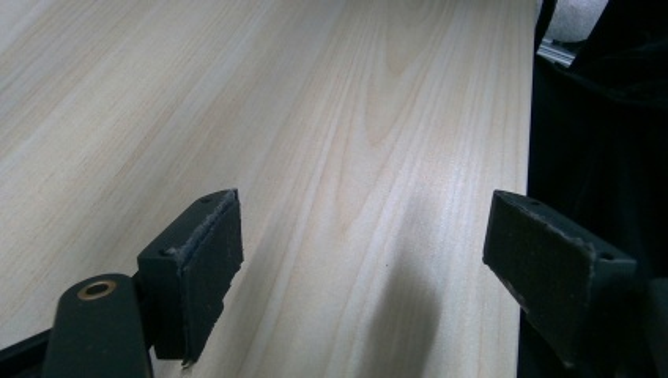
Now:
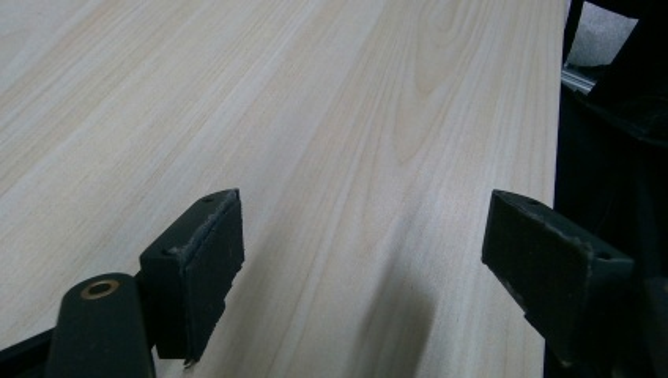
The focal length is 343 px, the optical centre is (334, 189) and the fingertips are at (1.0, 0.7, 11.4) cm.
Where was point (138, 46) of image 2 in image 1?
[100, 39]
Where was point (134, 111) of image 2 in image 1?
[100, 105]
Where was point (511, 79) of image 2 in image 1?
[483, 53]
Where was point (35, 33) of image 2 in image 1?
out of view
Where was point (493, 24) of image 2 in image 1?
out of view
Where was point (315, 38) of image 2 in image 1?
[284, 22]
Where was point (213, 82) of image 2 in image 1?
[180, 72]
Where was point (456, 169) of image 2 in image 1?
[429, 147]
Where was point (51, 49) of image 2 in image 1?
[8, 46]
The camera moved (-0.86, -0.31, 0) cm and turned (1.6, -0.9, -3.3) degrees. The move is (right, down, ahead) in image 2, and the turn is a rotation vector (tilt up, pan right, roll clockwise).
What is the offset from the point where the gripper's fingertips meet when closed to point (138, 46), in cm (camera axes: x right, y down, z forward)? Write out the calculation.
Match in image 1: (100, 39)
Lens distortion: small
With the camera's turn undone = (100, 39) rotated by (-1.6, 0.9, 3.3) degrees = (119, 39)
Shift in x = 119 - 138 = -19 px
Pixels from centre = 119 - 334 = -215 px
Depth = (focal length × move right - pixels from centre × move ahead) / shift = (343 × (-0.86) - (-215) × 0) / (-19) = (-294.98 - 0) / (-19) = -294.98 / (-19) = 15.5 cm
Right of the camera = (x - centre x) × depth / focal length = (138 - 334) × 15.5 / 343 = -8.9 cm
Down from the camera = (y - centre y) × depth / focal length = (46 - 189) × 15.5 / 343 = -6.5 cm
Offset = (right, down, depth) - fingertips = (-8.9, -6.5, 15.5) - (1.0, 0.7, 11.4) = (-9.9, -7.2, 4.1) cm
Would closing now pinch that exact spot? no
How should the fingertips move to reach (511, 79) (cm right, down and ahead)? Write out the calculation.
Match in image 1: (483, 53)
Lens distortion: small
With the camera's turn undone = (483, 53) rotated by (-1.6, 0.9, 3.3) degrees = (495, 72)
Shift in x = 495 - 511 = -16 px
Pixels from centre = 495 - 334 = 161 px
Depth = (focal length × move right - pixels from centre × move ahead) / shift = (343 × (-0.86) - 161 × 0) / (-16) = (-294.98 - 0) / (-16) = -294.98 / (-16) = 18.4 cm
Right of the camera = (x - centre x) × depth / focal length = (511 - 334) × 18.4 / 343 = 9.5 cm
Down from the camera = (y - centre y) × depth / focal length = (79 - 189) × 18.4 / 343 = -5.9 cm
Offset = (right, down, depth) - fingertips = (9.5, -5.9, 18.4) - (1.0, 0.7, 11.4) = (8.5, -6.6, 7.0) cm
Would closing now pinch that exact spot? no
